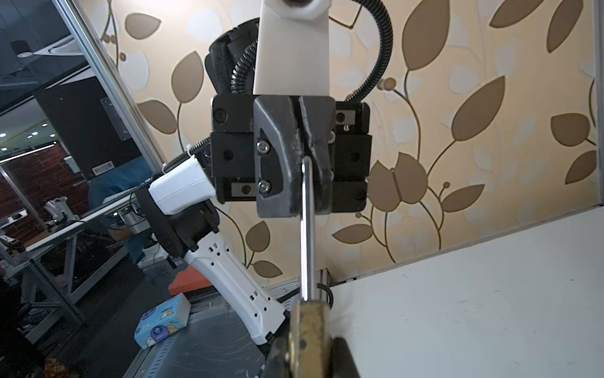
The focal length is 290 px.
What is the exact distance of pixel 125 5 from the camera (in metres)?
0.65

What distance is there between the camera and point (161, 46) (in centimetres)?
67.1

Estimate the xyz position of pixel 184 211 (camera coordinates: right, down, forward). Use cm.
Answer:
(-18.7, 3.4, 47.1)

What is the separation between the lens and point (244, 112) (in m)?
0.17

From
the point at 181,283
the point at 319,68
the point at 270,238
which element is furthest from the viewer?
the point at 181,283

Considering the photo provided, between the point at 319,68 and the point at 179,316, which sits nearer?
the point at 319,68

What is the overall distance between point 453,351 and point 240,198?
1.662 feet

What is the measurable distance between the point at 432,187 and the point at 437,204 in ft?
0.16

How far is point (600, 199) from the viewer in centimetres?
68.7

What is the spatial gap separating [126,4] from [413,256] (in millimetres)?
902

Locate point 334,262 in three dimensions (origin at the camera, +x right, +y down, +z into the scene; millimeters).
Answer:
(97, 198, 837)

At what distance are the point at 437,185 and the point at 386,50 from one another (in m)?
0.59

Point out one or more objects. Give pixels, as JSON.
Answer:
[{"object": "shackle", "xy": [306, 229]}]

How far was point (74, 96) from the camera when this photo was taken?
0.76m

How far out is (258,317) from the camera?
491mm

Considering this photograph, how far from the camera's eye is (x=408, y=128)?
2.243ft

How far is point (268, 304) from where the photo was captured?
50.9cm

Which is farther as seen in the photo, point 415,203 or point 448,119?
point 415,203
